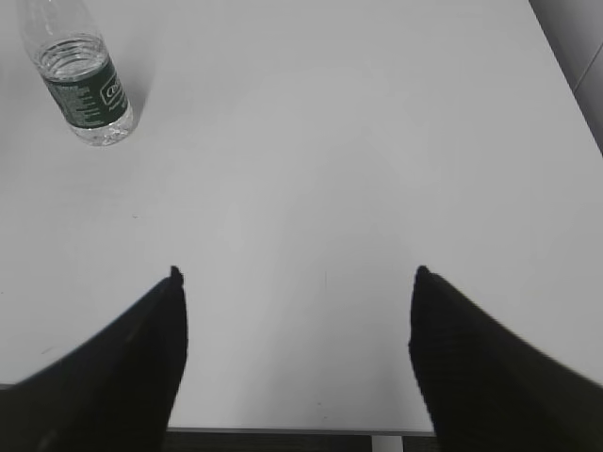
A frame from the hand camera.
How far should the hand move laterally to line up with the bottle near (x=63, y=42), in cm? 18.2 left
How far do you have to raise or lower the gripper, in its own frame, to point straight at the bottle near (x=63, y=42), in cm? 4.0 up
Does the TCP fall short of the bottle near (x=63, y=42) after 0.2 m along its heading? yes
